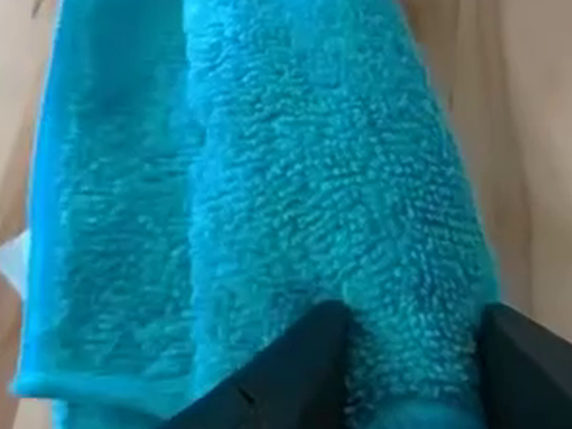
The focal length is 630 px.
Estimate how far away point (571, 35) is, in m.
0.141
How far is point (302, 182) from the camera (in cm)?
10.9
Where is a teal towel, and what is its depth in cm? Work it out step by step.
Pixel: (252, 192)
Endpoints: (31, 200), (475, 219)
Size in the image = √((475 - 31)² + (219 - 200)²) = 444 px
Physical size ≈ 8.4 cm
Depth = focal length × physical size / size in the image = 630 × 8.4 / 444 = 11.9 cm
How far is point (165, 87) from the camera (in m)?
0.135
